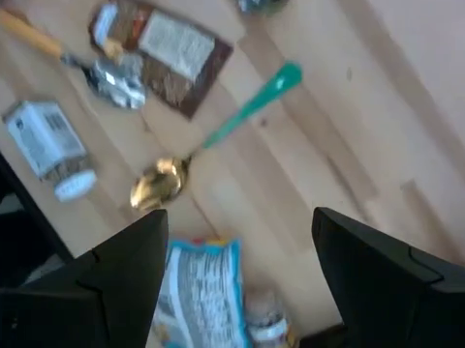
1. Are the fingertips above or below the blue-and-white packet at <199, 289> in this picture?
above
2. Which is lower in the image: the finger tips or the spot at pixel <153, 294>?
the spot at pixel <153, 294>
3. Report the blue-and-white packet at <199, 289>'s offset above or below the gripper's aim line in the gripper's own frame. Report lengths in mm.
147 mm down
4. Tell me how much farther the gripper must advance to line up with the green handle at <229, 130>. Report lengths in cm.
19.3 cm
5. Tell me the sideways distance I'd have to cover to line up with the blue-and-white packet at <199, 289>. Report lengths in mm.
28 mm left
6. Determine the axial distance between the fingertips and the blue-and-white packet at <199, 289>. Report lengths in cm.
13.5 cm
